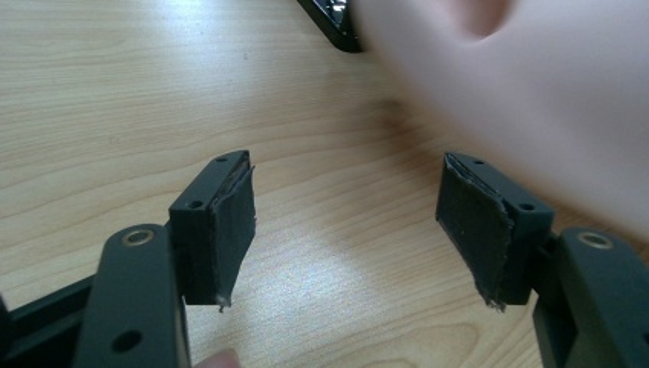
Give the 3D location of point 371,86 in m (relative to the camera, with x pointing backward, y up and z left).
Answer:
(-0.244, 0.072, -0.034)

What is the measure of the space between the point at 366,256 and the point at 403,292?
0.023 metres

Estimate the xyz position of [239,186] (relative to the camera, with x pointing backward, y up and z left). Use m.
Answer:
(-0.094, -0.001, 0.024)

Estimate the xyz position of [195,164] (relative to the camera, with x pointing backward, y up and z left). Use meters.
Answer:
(-0.170, 0.010, 0.066)

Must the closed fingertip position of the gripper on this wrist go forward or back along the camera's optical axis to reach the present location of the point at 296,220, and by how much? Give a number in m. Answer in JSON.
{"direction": "forward", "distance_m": 0.056}

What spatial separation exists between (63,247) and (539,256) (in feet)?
0.541

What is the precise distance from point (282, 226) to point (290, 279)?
27mm

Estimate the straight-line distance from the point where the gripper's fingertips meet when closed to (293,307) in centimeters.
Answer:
6.6

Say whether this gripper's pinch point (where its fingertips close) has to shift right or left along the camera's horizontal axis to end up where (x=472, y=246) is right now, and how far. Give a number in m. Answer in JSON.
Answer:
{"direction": "right", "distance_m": 0.037}

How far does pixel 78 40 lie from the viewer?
20.6cm

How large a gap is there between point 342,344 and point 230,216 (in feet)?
0.259

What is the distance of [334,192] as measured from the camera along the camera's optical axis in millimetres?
179

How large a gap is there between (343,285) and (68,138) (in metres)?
0.152

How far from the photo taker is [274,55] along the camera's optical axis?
0.791 ft

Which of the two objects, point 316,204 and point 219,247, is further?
point 316,204

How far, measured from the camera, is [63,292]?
0.217 ft

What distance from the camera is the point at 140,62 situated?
20.6cm

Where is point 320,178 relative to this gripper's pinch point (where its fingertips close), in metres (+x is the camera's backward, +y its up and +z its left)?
(-0.074, -0.002, 0.007)

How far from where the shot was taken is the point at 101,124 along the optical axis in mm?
172

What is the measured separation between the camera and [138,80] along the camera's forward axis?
0.645 ft

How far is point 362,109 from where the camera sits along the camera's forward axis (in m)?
0.226

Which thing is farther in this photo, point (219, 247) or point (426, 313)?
point (426, 313)

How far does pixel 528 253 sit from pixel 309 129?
146mm

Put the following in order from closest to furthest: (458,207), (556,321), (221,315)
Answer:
(556,321), (458,207), (221,315)

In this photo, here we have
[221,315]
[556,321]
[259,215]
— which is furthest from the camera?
[259,215]

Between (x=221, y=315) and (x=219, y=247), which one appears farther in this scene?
(x=221, y=315)

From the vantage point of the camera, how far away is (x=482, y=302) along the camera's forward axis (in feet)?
0.516
